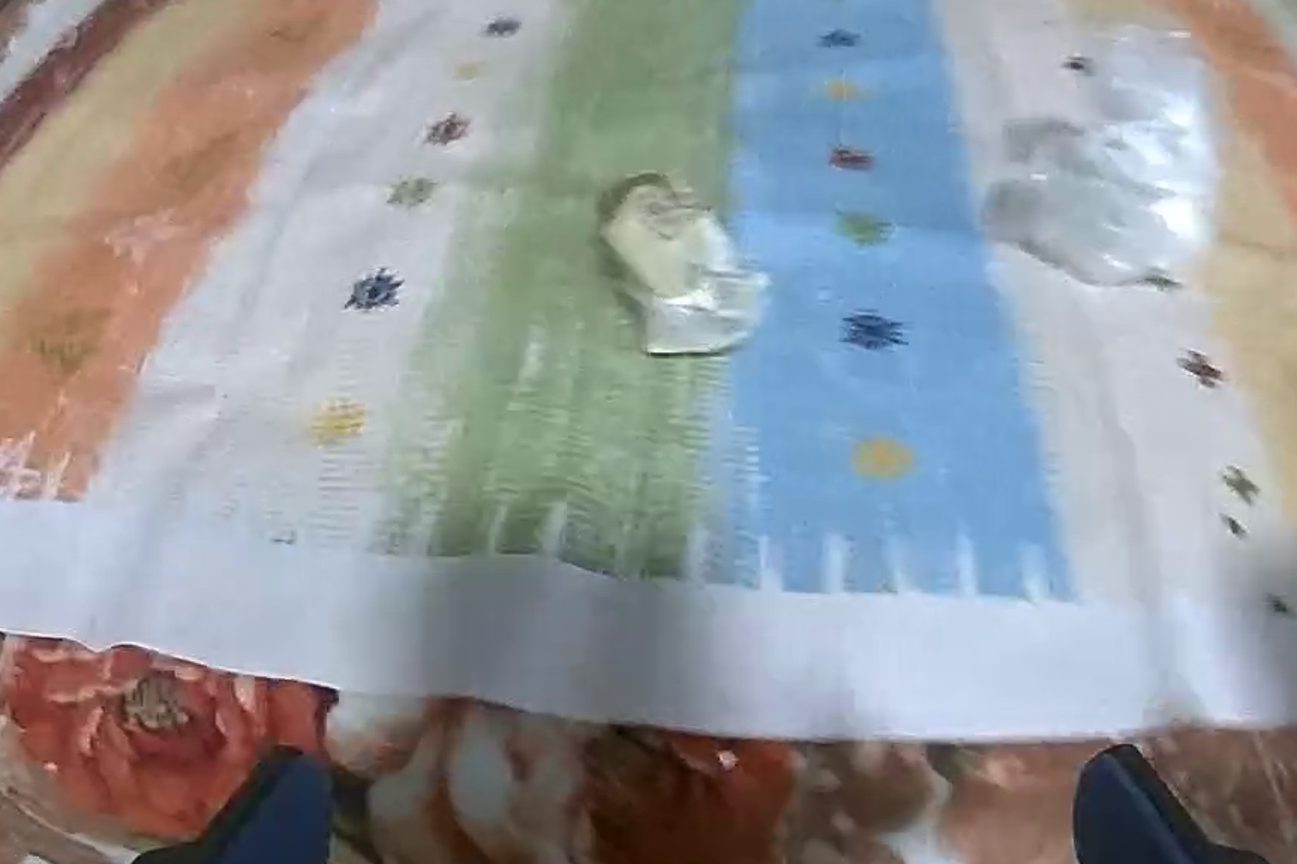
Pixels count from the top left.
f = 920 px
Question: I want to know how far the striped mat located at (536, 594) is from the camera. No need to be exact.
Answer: Seen from the camera, the striped mat located at (536, 594) lies at a depth of 27 cm.

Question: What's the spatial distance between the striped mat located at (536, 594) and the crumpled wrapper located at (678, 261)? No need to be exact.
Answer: Going straight from the striped mat located at (536, 594) to the crumpled wrapper located at (678, 261) covers 13 cm.

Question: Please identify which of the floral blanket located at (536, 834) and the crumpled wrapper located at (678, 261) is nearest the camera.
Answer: Of the floral blanket located at (536, 834) and the crumpled wrapper located at (678, 261), the shallower in depth is the floral blanket.

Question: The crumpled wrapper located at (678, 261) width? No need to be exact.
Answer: A gripper closing on the crumpled wrapper located at (678, 261) needs an opening of about 4 cm.

